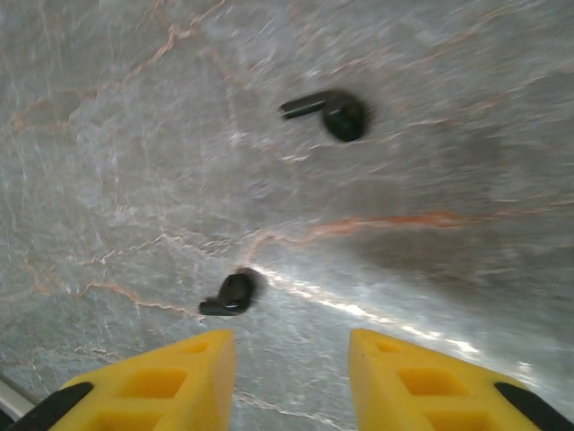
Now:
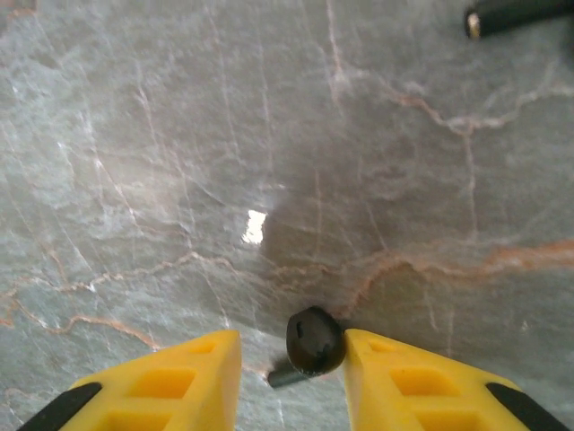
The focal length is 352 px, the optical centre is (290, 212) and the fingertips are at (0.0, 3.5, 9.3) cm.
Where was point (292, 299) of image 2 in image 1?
[215, 262]
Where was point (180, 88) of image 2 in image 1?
[162, 139]
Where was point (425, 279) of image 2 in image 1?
[280, 245]
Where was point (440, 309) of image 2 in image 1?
[290, 263]
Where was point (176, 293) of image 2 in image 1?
[152, 261]
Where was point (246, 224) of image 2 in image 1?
[192, 215]
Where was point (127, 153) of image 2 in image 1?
[133, 174]
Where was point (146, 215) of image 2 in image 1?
[139, 211]
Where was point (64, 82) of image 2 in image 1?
[104, 134]
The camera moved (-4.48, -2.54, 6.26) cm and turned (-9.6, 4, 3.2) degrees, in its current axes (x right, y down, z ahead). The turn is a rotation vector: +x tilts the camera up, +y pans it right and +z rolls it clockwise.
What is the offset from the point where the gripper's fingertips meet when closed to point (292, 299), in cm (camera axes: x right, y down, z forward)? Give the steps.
Same point in image 1: (215, 262)
Lens distortion: small
With the camera's turn undone = (215, 262) rotated by (9.6, -4, -3.2) degrees = (191, 208)
Disparity in x = 191 − 292 = -101 px
Pixels from centre = 191 − 290 = -99 px
Depth = (focal length × move right − pixels from centre × move ahead) ÷ disparity = (352 × (-4.48) − (-99) × 6.26) ÷ (-101) = (-1576.96 − (-619.74)) ÷ (-101) = -957.22 ÷ (-101) = 9.5 cm
Right of the camera = (x − centre x) × depth ÷ focal length = (292 − 290) × 9.5 ÷ 352 = 0.1 cm
Down from the camera = (y − centre y) × depth ÷ focal length = (299 − 212) × 9.5 ÷ 352 = 2.3 cm
From the fingertips = (right, down, depth) − fingertips = (0.1, 2.3, 9.5) − (0.0, 3.5, 9.3) = (0.1, -1.2, 0.2) cm
Between the fingers? maybe
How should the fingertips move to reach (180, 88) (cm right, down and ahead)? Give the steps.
Same point in image 1: (162, 139)
Lens distortion: small
With the camera's turn undone = (162, 139) rotated by (9.6, -4, -3.2) degrees = (120, 80)
Disparity in x = 120 − 180 = -60 px
Pixels from centre = 120 − 290 = -170 px
Depth = (focal length × move right − pixels from centre × move ahead) ÷ disparity = (352 × (-4.48) − (-170) × 6.26) ÷ (-60) = (-1576.96 − (-1064.2)) ÷ (-60) = -512.76 ÷ (-60) = 8.5 cm
Right of the camera = (x − centre x) × depth ÷ focal length = (180 − 290) × 8.5 ÷ 352 = -2.7 cm
Down from the camera = (y − centre y) × depth ÷ focal length = (88 − 212) × 8.5 ÷ 352 = -3.0 cm
From the fingertips = (right, down, depth) − fingertips = (-2.7, -3.0, 8.5) − (0.0, 3.5, 9.3) = (-2.7, -6.5, -0.8) cm
Between the fingers? no
